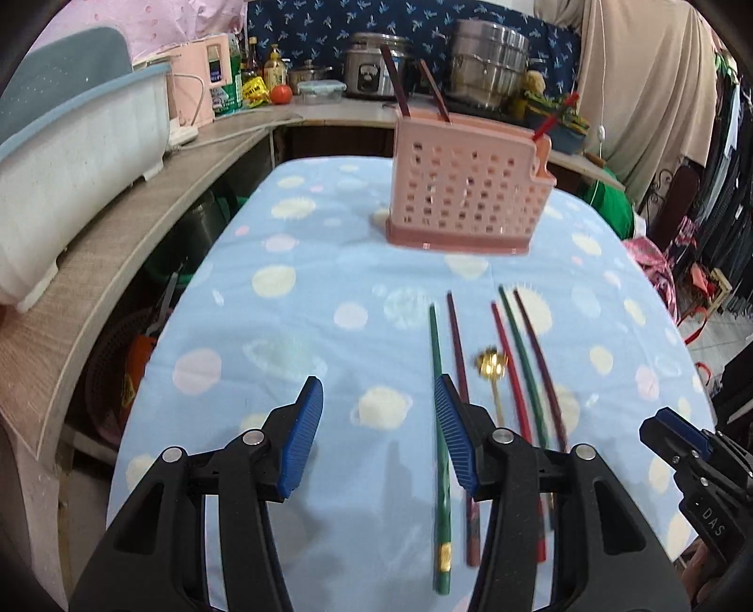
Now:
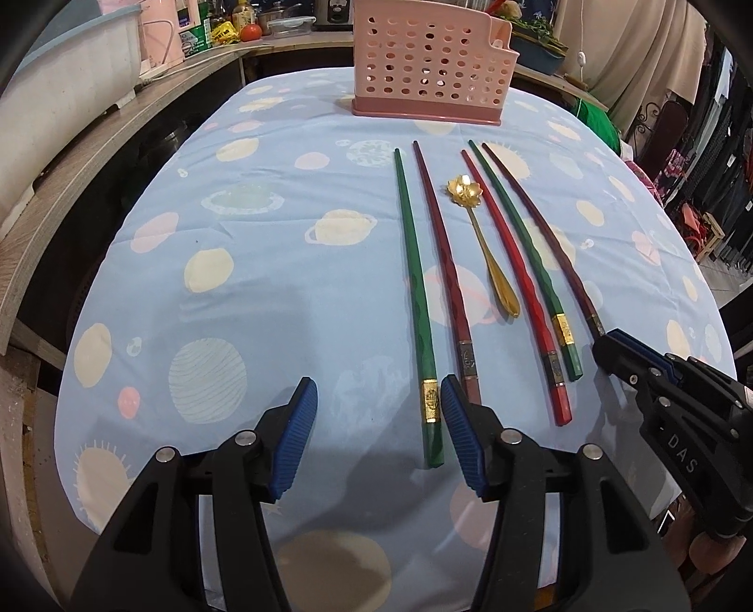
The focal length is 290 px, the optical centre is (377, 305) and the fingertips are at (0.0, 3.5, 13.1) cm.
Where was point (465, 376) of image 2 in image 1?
[471, 538]
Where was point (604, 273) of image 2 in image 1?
[601, 428]
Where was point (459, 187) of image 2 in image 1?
[488, 367]
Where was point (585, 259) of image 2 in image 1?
[586, 418]
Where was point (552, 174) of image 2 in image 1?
[572, 320]
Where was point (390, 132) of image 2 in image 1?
[425, 276]
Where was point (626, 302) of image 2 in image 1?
[615, 451]
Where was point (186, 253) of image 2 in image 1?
[237, 414]
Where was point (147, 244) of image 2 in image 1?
[192, 385]
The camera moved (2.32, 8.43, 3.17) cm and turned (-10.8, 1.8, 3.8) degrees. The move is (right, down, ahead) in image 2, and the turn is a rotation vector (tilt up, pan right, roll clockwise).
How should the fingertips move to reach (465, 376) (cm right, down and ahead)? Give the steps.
Match in image 1: (471, 538)
Lens distortion: too large to triangulate
Depth by eye ≈ 12.9 cm
Right of the camera ≈ 4.1 cm
Down from the camera ≈ 3.3 cm
Offset = (right, down, depth) - fingertips = (4.1, 3.3, 12.9) - (0.0, 3.5, 13.1) = (4.1, -0.2, -0.2) cm
Would closing now pinch that exact spot? maybe
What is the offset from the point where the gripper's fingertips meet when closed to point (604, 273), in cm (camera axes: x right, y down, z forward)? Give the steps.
Match in image 1: (601, 428)
Lens distortion: too large to triangulate
Depth by eye ≈ 17.3 cm
Right of the camera ≈ 17.6 cm
Down from the camera ≈ -2.5 cm
Offset = (right, down, depth) - fingertips = (17.6, -2.5, 17.3) - (0.0, 3.5, 13.1) = (17.6, -6.0, 4.2) cm
Would closing now pinch that exact spot? no
